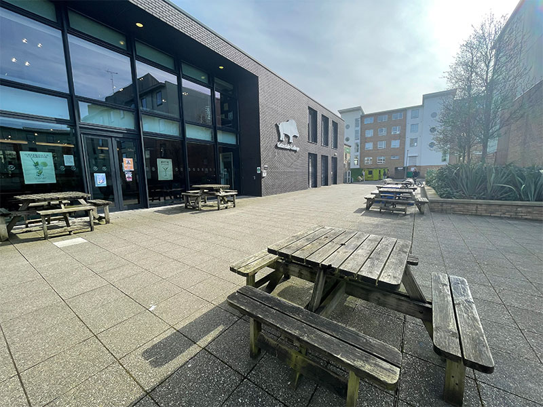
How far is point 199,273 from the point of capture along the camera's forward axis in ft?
10.2

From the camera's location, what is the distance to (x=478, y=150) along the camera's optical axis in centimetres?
1342

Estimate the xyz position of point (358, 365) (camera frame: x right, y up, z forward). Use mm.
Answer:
(424, -797, 1097)

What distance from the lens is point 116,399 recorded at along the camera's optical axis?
53.7 inches

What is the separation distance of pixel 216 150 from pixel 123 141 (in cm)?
407

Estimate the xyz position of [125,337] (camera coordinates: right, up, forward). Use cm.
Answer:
(-124, -113, 189)

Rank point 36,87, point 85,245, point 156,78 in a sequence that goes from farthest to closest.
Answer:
point 156,78 → point 36,87 → point 85,245

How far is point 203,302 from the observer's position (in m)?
2.39

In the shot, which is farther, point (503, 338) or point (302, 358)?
point (503, 338)

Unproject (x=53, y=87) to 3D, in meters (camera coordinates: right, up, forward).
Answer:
(-6.22, 3.30, 6.38)

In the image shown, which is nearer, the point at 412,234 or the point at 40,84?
the point at 412,234

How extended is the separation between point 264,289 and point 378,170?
120 ft

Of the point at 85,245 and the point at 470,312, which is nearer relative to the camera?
the point at 470,312

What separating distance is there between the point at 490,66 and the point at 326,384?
14.3 m

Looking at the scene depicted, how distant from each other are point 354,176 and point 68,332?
35.2m

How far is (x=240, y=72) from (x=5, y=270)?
1117 centimetres

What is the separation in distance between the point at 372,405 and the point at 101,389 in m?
1.70

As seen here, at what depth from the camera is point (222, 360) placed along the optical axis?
1647 millimetres

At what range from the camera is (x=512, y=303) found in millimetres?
2346

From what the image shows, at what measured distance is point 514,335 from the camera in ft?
6.20

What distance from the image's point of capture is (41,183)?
619 cm

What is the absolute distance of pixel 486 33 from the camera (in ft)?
31.2

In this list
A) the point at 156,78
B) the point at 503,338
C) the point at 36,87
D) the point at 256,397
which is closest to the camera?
the point at 256,397
